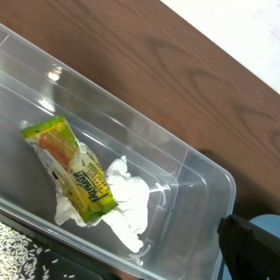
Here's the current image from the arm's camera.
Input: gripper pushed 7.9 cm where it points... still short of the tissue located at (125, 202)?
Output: yes
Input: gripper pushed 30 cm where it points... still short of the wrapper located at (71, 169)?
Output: no
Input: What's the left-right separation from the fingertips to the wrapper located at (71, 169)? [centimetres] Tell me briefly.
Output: Roughly 3.7 cm to the left.
